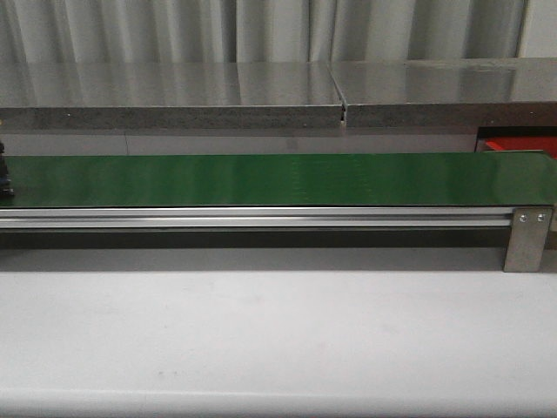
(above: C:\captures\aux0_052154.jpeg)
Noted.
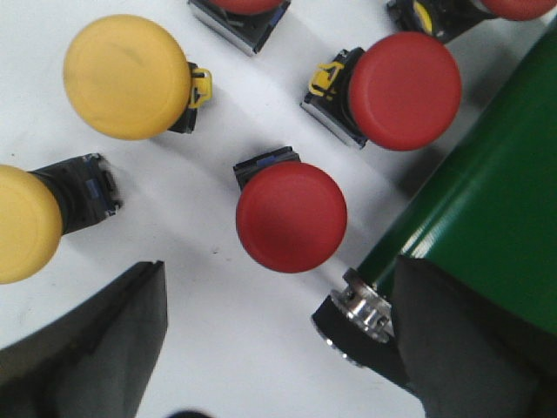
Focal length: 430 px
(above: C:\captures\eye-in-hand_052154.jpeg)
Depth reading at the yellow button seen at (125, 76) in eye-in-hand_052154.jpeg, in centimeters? Around 13.1 centimeters
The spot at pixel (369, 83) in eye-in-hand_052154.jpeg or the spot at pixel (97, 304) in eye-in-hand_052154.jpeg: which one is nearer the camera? The spot at pixel (97, 304) in eye-in-hand_052154.jpeg
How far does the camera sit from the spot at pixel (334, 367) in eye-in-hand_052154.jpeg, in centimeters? Around 23.3 centimeters
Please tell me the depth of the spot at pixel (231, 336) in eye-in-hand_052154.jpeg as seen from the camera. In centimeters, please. Around 22.5 centimeters
